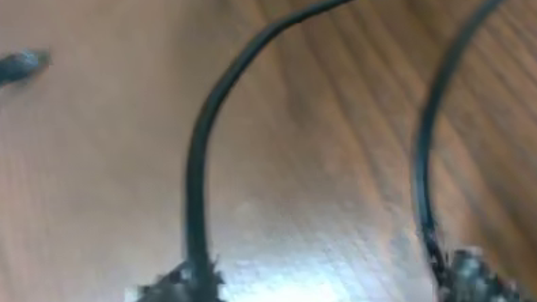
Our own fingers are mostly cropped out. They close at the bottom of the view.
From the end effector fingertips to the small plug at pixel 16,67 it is 27.6 centimeters.
